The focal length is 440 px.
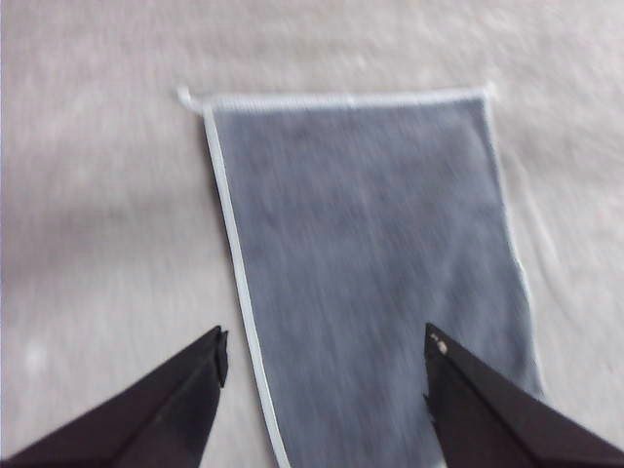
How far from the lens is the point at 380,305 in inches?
11.24

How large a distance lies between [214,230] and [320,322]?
8.2 centimetres

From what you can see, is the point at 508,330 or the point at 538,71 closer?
the point at 508,330

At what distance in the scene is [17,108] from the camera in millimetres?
210

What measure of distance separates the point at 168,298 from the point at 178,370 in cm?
13.9

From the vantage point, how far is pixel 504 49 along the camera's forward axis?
0.394 metres

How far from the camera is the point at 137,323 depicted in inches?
8.67

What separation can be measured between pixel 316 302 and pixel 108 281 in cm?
11.3

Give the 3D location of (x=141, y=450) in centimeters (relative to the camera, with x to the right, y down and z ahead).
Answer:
(-3.1, 3.7, 7.6)

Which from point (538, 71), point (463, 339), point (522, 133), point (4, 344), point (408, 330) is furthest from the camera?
point (538, 71)

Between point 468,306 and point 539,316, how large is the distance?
0.081m

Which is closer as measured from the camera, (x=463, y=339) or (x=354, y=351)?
(x=354, y=351)

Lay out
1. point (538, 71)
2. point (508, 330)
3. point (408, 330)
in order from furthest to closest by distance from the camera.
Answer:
point (538, 71) → point (508, 330) → point (408, 330)

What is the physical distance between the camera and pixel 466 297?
323 millimetres

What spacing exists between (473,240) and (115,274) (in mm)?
247

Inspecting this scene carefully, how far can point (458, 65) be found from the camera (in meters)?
0.362

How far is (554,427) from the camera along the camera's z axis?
78 millimetres

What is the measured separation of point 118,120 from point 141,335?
111mm

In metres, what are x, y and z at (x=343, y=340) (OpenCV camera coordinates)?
(0.012, 0.065, 0.267)

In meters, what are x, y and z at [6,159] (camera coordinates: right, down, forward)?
(-0.147, -0.034, 0.205)

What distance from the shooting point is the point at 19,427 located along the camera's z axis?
7.53 inches

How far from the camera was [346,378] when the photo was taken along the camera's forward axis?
0.262 meters

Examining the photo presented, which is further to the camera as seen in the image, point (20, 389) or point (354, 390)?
point (354, 390)
